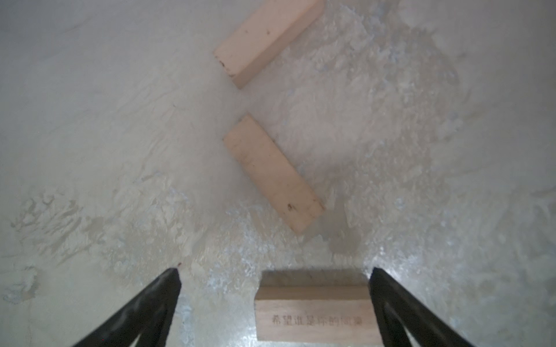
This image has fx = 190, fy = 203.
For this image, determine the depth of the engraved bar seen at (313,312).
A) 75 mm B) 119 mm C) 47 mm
B
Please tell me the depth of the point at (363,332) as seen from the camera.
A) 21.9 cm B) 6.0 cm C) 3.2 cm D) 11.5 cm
D
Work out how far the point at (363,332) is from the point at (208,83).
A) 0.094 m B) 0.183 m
B
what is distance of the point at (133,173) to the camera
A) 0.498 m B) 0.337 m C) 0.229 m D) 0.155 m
D
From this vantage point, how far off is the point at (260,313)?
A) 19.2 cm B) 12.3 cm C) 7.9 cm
B
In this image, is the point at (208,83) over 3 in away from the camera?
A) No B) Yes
B
